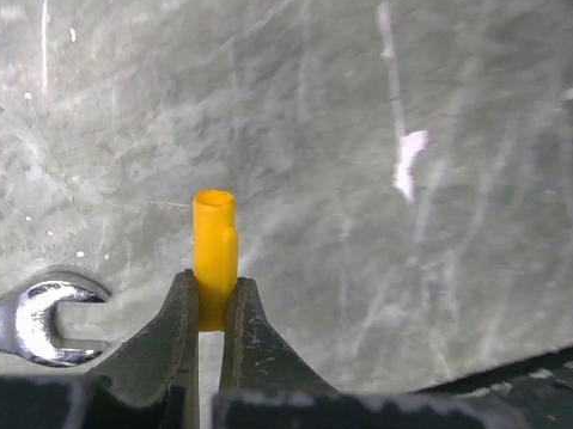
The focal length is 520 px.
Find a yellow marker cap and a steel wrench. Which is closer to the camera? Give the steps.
Yellow marker cap: pixel (215, 240), depth: about 13.2 cm
Steel wrench: pixel (8, 325), depth: about 22.2 cm
Compare the depths: 13.2 < 22.2
Closer: yellow marker cap
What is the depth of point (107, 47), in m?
0.202
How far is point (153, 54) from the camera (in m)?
0.206
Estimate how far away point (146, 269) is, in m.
0.230
